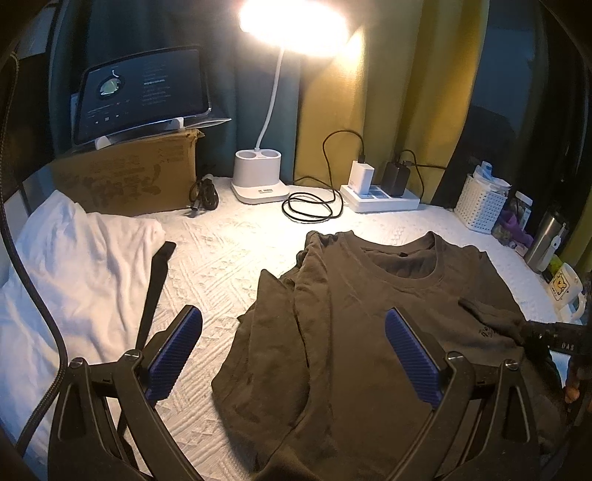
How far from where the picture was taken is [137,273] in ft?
0.679

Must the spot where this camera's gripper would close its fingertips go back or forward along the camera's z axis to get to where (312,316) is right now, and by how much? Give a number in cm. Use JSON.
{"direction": "forward", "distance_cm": 7.5}

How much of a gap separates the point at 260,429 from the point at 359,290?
0.633 feet

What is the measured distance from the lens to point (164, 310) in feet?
0.681

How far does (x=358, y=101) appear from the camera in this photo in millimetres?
330

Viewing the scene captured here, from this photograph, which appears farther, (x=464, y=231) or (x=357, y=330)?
(x=464, y=231)

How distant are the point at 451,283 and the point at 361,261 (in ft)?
0.513

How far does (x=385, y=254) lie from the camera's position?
0.320 metres

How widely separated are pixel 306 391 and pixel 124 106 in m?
0.446

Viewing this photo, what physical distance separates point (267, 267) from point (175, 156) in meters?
0.219

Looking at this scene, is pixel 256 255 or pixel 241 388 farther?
pixel 256 255

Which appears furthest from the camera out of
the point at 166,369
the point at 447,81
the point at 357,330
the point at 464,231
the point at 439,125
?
the point at 464,231

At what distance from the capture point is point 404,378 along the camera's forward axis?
0.178 m

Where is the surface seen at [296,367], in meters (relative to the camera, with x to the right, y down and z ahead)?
(0.002, 0.098, 0.164)

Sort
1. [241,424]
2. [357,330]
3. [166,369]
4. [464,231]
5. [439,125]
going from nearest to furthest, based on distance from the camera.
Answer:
1. [166,369]
2. [241,424]
3. [357,330]
4. [439,125]
5. [464,231]

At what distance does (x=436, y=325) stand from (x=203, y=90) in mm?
492

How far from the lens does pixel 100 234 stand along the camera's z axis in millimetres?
214

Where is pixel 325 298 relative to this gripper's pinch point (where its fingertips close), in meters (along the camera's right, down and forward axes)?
(0.031, 0.019, 0.093)

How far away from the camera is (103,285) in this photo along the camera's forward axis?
7.26 inches

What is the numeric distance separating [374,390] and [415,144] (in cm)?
47.8

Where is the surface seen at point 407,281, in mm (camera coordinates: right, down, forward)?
(156, 51, 285)

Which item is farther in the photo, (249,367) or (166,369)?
(249,367)

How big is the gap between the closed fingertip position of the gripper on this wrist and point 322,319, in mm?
85

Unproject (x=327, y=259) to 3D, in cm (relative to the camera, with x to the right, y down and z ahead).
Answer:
(4.3, 2.0, 29.6)

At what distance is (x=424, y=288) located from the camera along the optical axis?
27.7 centimetres

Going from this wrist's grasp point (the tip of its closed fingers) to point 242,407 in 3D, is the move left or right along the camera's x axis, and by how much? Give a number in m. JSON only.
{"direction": "left", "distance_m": 0.037}

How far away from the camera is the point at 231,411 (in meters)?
0.126
